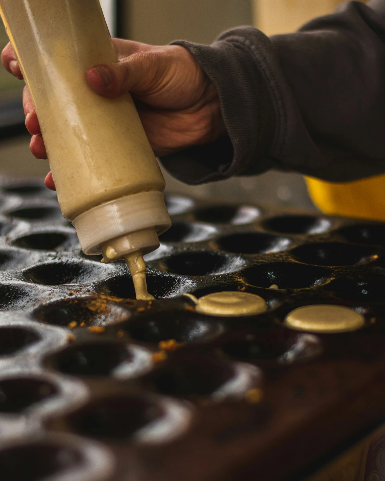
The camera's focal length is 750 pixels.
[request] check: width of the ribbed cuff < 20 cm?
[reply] Yes.
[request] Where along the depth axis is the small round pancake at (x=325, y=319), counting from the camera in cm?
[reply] 39.1
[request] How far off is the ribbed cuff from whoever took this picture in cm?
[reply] 51.7
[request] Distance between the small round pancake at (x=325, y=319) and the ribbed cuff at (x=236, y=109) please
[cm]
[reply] 18.6
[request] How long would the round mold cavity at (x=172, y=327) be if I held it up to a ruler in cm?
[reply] 5.6
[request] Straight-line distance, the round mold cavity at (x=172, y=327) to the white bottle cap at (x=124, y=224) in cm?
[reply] 6.2
